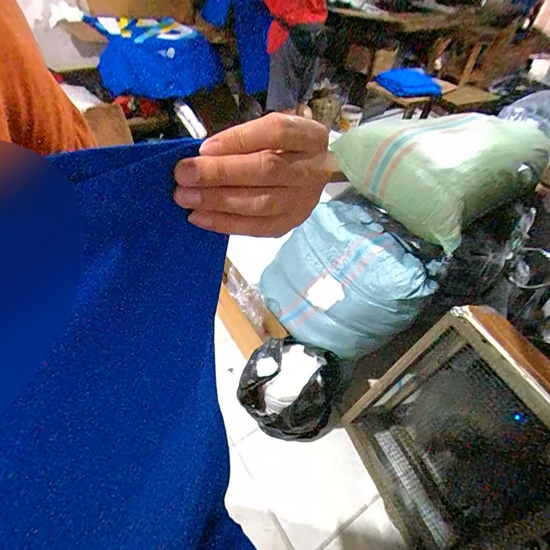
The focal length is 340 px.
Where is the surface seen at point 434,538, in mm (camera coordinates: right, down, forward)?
(472, 777, 1007)

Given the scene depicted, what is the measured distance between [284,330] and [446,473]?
2.331ft

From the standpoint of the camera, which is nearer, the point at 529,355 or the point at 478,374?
the point at 529,355

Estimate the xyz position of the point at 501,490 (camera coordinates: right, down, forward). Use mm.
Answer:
(676, 644, 1018)

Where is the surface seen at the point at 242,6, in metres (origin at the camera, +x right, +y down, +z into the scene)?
(-0.196, -1.599, 2.034)

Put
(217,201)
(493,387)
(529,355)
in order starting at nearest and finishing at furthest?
(217,201) < (529,355) < (493,387)

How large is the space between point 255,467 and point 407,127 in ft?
4.373

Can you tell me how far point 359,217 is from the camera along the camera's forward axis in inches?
48.52

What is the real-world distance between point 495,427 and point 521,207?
0.737m

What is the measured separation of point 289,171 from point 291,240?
114.4cm

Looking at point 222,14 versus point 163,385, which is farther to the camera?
point 222,14

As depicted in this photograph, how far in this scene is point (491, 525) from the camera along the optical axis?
0.996 metres

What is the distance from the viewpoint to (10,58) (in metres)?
0.182

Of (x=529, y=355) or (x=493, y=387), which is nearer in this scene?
(x=529, y=355)

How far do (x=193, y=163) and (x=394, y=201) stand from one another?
1126 mm

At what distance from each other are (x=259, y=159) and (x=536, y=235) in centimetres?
155.1

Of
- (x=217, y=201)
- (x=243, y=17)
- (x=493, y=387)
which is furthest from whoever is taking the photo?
(x=243, y=17)

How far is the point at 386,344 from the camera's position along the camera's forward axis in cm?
118.0

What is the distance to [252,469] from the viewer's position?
3.940 ft

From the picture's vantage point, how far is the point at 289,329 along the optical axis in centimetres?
134.9

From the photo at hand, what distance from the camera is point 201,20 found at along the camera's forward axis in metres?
2.249

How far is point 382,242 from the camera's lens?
1.103 metres

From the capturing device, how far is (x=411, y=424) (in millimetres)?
1170
